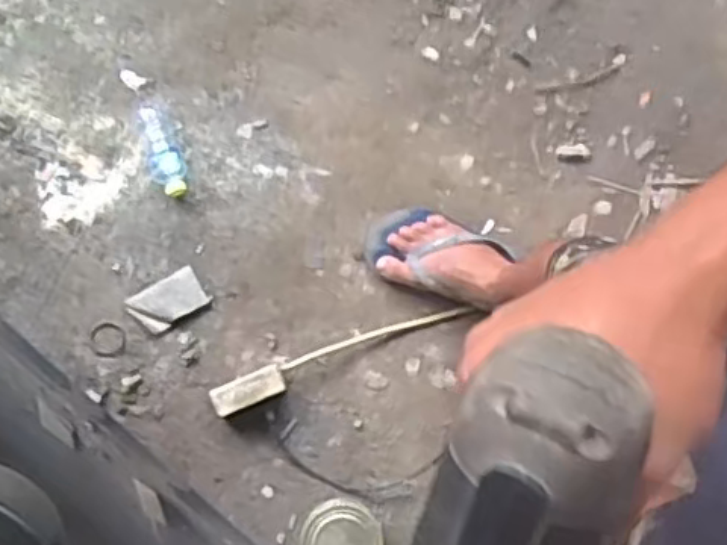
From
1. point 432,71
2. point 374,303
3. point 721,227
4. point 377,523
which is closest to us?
point 721,227

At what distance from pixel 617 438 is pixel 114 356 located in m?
1.15

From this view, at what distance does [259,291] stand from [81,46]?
491mm

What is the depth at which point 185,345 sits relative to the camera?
4.351 feet

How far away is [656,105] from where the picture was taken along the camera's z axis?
55.49 inches

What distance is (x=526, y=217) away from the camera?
1356 mm

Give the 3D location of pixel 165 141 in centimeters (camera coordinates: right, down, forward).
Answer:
(-30.3, -20.1, 138.7)

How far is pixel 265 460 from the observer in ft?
4.20

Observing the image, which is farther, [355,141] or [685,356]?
[355,141]

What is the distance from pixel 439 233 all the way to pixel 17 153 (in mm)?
655

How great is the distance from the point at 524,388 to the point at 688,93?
1.26m

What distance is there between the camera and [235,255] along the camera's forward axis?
1.35 metres

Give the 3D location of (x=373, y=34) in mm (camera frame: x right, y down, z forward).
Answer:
(16, -386, 1464)

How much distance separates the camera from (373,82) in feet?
4.73

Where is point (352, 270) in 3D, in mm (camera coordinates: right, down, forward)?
(-17, -3, 1336)

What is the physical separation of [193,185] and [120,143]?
134mm

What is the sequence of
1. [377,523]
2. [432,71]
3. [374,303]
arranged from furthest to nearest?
[432,71] → [374,303] → [377,523]

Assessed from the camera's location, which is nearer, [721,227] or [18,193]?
[721,227]

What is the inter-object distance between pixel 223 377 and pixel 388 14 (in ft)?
2.11

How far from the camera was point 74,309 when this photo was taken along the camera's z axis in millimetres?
1341

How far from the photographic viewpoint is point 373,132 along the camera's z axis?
4.630 feet

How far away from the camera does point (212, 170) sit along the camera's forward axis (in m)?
1.38

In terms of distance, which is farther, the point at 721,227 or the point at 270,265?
the point at 270,265
